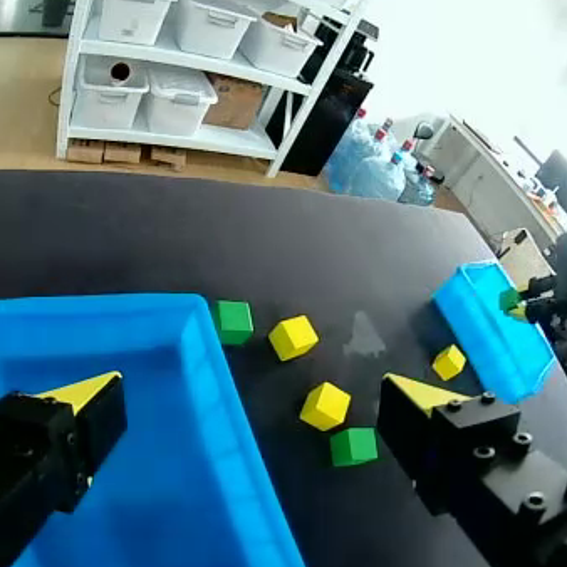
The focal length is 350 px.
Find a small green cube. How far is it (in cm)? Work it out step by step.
Pixel: (232, 317)
Edge pixels: (233, 301), (233, 344)
Size in the image = 344 - 301 = 43 px
Physical size ~ 4.0 cm
Distance from the camera = focal length * physical size / size in the image = 350 * 4.0 / 43 = 32.6 cm
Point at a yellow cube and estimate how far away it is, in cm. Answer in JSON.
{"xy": [326, 406], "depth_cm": 27.9}
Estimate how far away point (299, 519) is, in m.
0.227
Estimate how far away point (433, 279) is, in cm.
54.3
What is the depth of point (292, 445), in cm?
27.3
